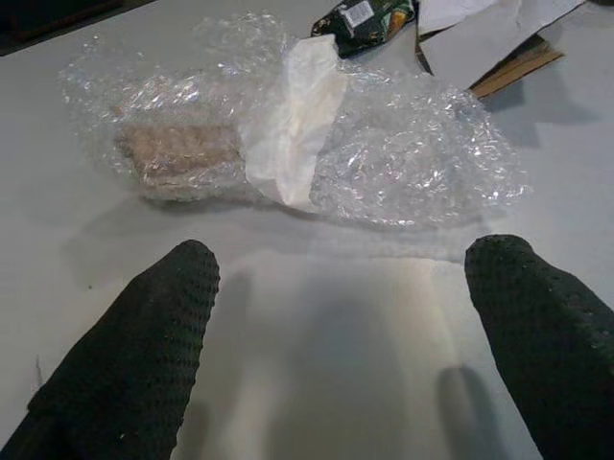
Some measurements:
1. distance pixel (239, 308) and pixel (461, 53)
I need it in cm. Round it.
19 cm
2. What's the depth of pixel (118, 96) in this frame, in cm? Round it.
16 cm
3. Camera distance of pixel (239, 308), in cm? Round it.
14 cm
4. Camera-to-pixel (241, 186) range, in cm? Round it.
16 cm
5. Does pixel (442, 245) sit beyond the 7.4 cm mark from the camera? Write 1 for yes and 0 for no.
1
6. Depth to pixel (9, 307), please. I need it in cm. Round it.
16 cm
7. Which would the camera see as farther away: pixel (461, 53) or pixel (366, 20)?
Pixel (366, 20)
